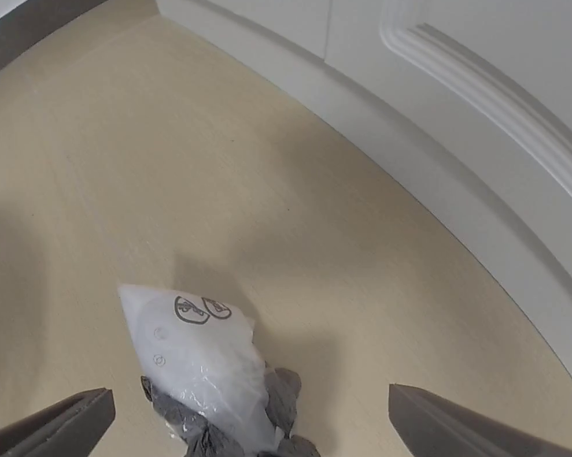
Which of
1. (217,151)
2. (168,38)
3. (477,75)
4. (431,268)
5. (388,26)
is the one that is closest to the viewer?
(477,75)

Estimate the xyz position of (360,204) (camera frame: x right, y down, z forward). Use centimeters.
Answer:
(7.4, -2.4, 29.7)

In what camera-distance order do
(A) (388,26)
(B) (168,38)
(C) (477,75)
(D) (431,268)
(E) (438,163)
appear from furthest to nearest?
(B) (168,38), (D) (431,268), (E) (438,163), (A) (388,26), (C) (477,75)

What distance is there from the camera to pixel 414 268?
0.889 ft

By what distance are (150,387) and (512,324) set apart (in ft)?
1.06

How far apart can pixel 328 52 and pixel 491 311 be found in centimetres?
27.9

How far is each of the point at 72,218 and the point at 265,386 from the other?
0.27m

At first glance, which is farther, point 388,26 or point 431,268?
point 431,268

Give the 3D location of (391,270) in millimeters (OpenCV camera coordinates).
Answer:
(98, 37, 270)

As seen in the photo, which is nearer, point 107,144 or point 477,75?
point 477,75

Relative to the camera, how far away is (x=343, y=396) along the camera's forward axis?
0.22 m

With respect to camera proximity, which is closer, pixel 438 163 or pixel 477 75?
pixel 477 75

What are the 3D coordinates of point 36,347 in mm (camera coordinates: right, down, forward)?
(-244, 117, 219)

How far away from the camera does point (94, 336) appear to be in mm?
230

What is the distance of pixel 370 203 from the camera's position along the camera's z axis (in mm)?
298

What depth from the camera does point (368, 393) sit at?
0.22m

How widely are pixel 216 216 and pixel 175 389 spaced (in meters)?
0.17

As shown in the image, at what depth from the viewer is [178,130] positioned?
0.33 meters

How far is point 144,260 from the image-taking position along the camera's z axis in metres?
0.26

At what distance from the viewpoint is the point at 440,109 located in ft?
0.63

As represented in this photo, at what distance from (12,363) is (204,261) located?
0.23 m

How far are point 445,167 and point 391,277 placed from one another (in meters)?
0.11

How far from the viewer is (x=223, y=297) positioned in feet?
0.83
